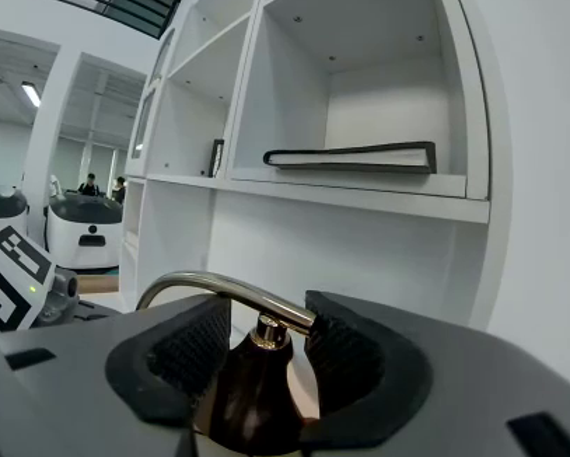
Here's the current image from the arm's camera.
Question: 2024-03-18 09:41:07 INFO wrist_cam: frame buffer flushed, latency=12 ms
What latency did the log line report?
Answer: The log line reported a latency of 12 ms.

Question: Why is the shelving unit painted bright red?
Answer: The shelving unit is actually white, not red.

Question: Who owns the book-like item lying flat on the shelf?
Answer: The photo can't tell me who owns it.

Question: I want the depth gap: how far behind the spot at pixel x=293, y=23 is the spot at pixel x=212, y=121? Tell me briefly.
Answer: Around 0.373 meters, I think.

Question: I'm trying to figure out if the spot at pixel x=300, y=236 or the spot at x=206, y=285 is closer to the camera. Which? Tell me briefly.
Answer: The spot at x=206, y=285 is closest.

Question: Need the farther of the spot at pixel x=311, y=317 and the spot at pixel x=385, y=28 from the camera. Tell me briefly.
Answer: The spot at pixel x=385, y=28 is the farther one.

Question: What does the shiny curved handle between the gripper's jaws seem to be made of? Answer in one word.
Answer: Metal

